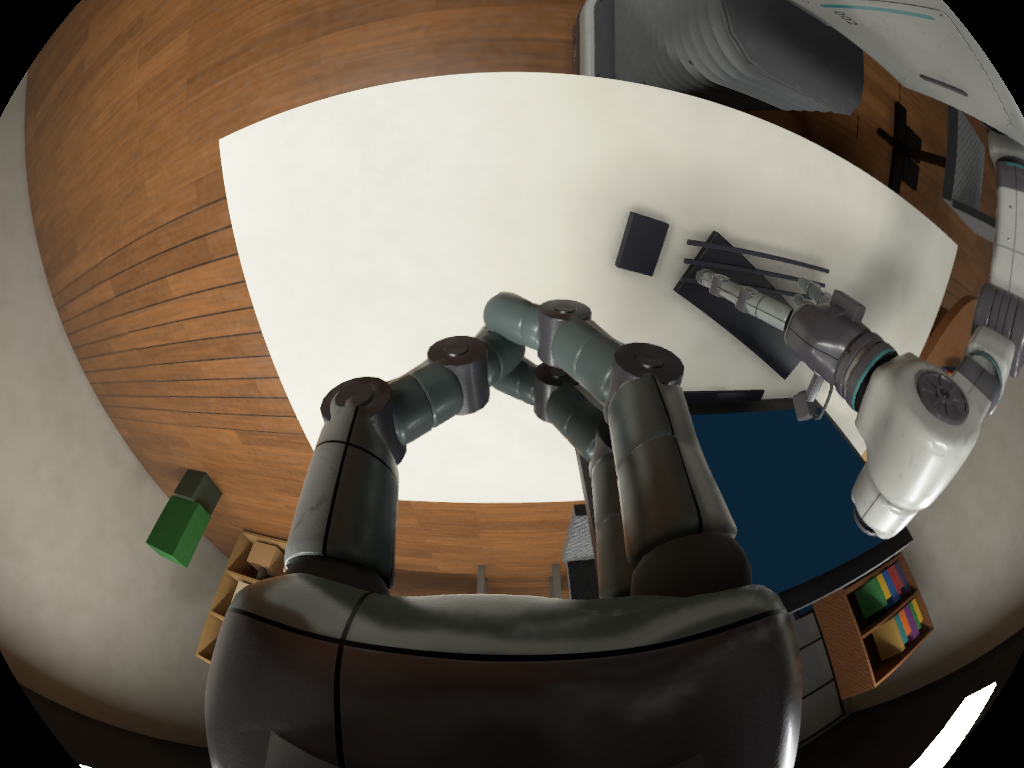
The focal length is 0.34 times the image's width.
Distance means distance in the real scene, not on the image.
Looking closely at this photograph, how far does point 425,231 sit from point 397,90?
248 mm

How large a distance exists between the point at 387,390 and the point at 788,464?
0.784m

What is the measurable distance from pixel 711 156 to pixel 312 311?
78.8 centimetres

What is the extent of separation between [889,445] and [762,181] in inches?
22.25

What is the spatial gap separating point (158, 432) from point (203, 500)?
2.420 feet

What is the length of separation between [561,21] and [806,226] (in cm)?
104.5

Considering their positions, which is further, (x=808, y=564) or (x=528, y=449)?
(x=528, y=449)

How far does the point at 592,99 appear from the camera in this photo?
395 mm

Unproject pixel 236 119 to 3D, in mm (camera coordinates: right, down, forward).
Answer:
(-1140, -1094, 810)

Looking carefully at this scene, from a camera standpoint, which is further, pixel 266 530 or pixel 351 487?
pixel 266 530

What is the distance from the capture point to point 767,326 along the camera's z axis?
606mm

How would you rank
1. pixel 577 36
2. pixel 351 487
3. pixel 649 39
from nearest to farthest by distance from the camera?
pixel 351 487 → pixel 649 39 → pixel 577 36

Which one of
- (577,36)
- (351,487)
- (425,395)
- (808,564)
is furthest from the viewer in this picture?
(577,36)

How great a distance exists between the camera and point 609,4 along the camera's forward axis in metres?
0.528

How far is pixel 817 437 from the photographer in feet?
1.980

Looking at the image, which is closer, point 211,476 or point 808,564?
point 808,564

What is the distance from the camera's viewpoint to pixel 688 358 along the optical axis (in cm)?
67.5

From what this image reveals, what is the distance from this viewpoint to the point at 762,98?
37.2cm

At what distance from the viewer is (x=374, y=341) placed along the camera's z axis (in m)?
0.646

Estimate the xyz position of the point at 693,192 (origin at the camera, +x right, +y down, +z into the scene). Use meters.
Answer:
(0.309, -0.326, 0.475)

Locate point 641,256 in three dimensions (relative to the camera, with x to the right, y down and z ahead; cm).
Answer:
(21.9, -21.6, 53.4)

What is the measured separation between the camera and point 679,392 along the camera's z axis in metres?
0.070

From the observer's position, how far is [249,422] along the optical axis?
70.40 inches
